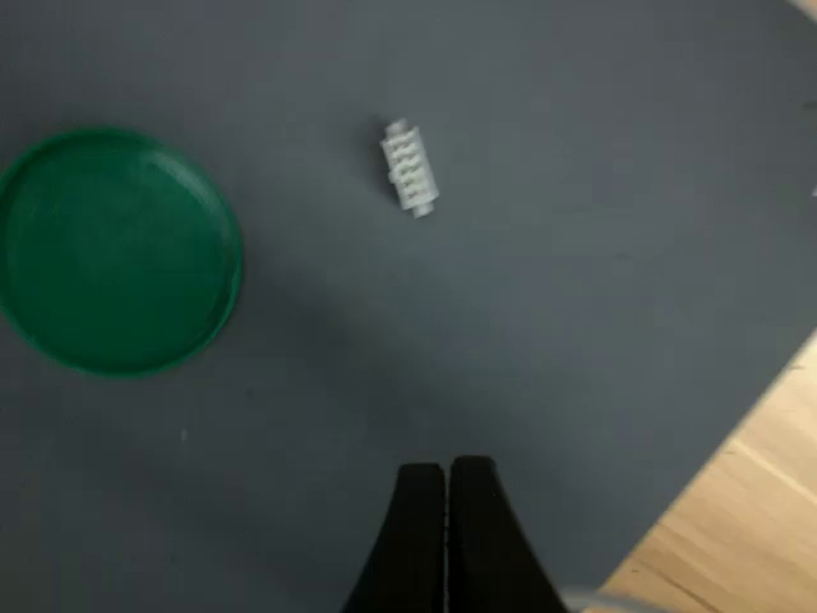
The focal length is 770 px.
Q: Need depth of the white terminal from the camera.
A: 25.8 cm.
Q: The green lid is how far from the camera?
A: 26.4 cm.
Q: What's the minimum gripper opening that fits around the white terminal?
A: 1.5 cm.
